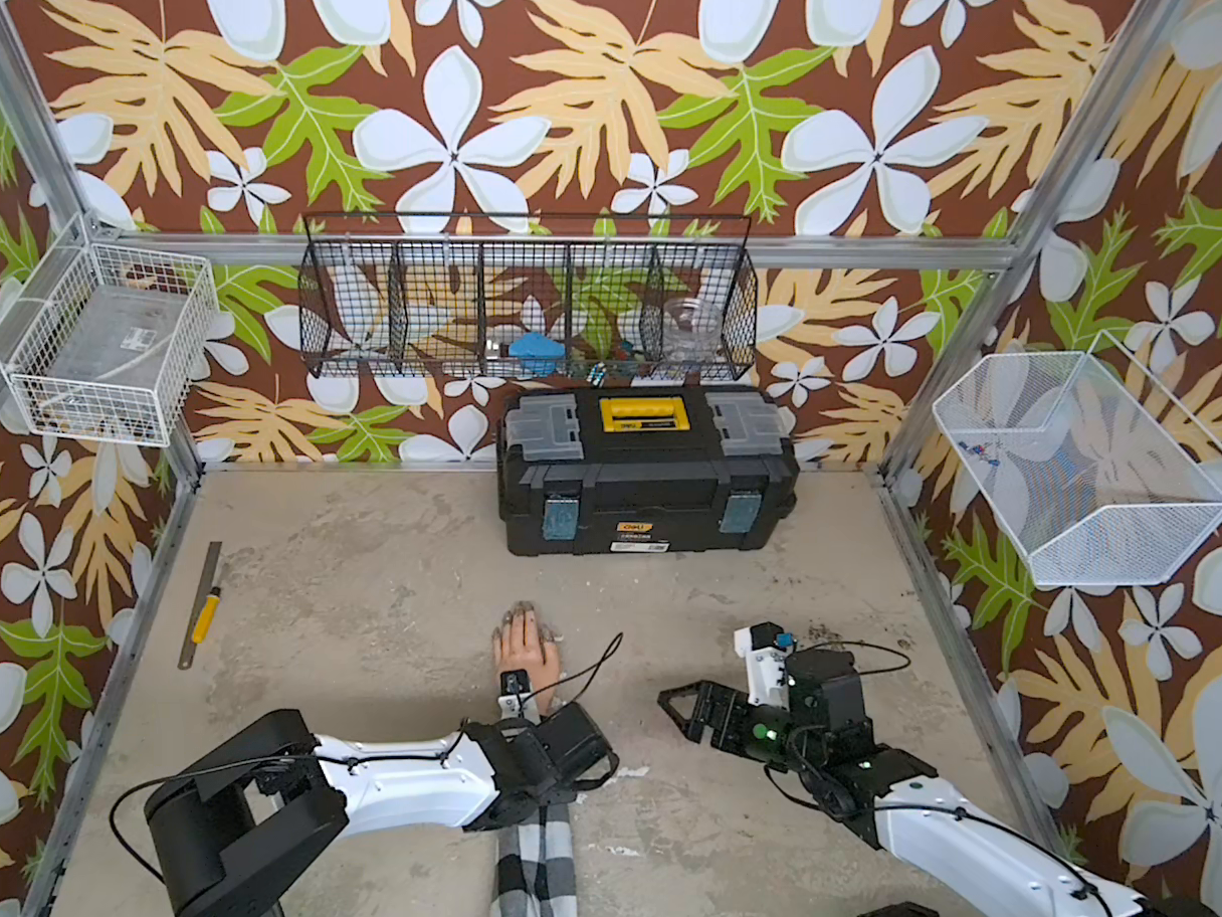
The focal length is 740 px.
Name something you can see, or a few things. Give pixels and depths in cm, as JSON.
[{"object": "white wire basket", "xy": [104, 343], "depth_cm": 86.8}, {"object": "white mesh basket", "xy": [1098, 474], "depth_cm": 83.1}, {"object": "blue object in basket", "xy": [533, 349], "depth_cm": 96.2}, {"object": "black wire basket", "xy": [595, 297], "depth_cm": 99.5}, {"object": "black toolbox yellow handle", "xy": [656, 468], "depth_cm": 99.0}]
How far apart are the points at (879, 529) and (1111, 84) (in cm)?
60.2
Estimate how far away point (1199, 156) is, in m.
0.719
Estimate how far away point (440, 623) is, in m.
1.044
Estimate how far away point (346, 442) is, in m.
1.246
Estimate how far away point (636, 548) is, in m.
1.100
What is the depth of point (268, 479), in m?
1.242
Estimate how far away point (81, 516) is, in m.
0.966
